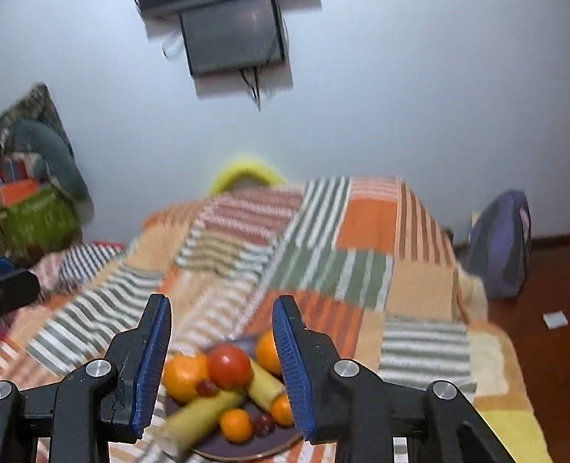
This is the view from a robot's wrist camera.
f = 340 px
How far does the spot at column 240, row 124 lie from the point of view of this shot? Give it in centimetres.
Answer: 137.6 centimetres
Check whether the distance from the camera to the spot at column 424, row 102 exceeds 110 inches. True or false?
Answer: false
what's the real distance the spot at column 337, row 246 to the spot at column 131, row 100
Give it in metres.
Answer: 1.237 metres
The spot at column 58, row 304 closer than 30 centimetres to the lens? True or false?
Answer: false
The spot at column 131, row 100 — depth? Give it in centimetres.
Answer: 133.9 centimetres
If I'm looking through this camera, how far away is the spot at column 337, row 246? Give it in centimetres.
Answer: 62.5 centimetres
